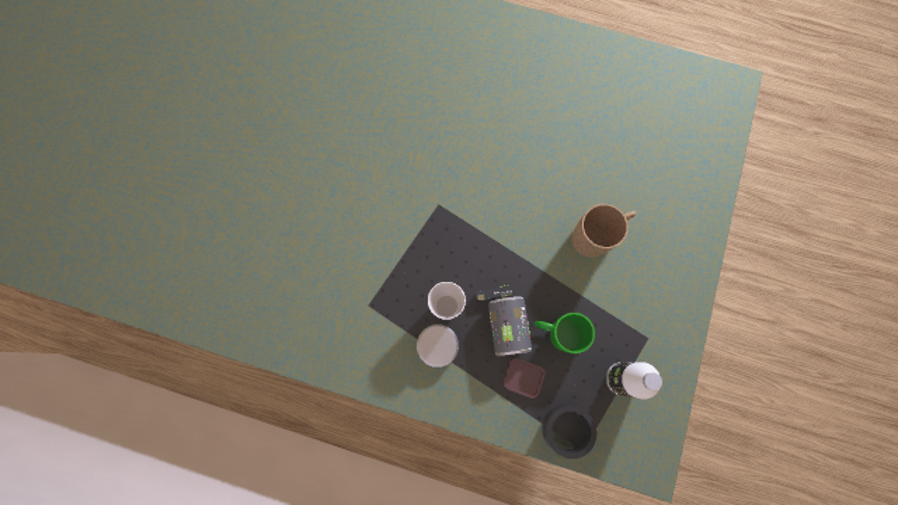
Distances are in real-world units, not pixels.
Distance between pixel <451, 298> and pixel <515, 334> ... 0.165 meters
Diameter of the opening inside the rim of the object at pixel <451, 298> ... 0.069 meters
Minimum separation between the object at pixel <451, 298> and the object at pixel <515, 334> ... 0.056 meters
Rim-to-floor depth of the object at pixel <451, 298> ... 0.105 meters
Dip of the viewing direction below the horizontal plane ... 78°
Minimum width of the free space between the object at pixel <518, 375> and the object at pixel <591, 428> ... 0.039 meters
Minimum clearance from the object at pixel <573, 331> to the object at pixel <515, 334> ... 0.012 meters
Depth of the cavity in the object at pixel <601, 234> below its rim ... 0.112 meters
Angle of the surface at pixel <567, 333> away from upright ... 90°
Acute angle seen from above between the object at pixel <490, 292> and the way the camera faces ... 78°
